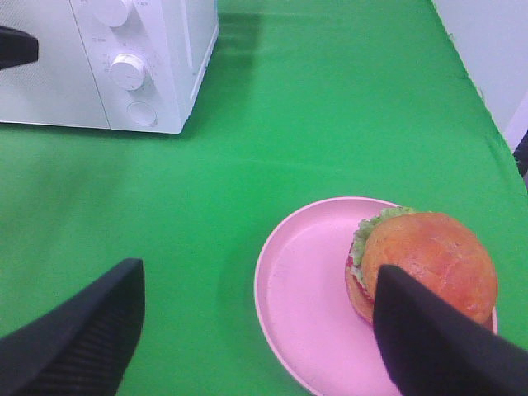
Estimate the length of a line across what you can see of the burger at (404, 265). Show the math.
Physical span: about 10.8 cm
Opposite edges: (348, 262), (495, 270)
Apparent span = sqrt((495 - 348)^2 + (270 - 262)^2) = 147 px
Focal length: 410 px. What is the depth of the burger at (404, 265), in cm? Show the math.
Depth = focal length * physical span / apparent span = 410 * 10.8 / 147 = 30.1 cm
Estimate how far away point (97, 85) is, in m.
0.491
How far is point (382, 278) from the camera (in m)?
0.121
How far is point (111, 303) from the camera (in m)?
0.088
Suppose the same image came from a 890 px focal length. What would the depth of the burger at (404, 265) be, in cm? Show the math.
Depth = focal length * physical span / apparent span = 890 * 10.8 / 147 = 65.4 cm
